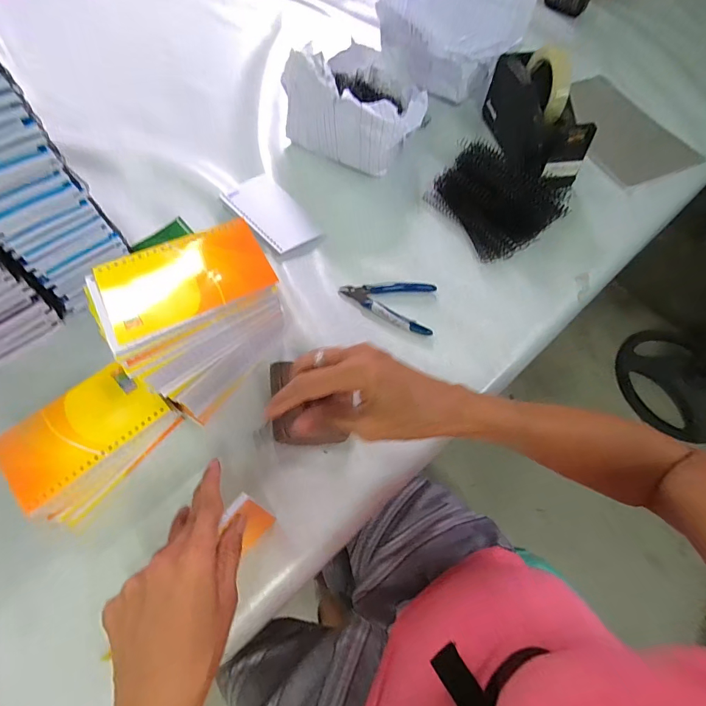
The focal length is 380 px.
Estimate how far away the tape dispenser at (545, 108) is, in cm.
55.8
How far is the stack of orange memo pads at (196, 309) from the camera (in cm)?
36.8
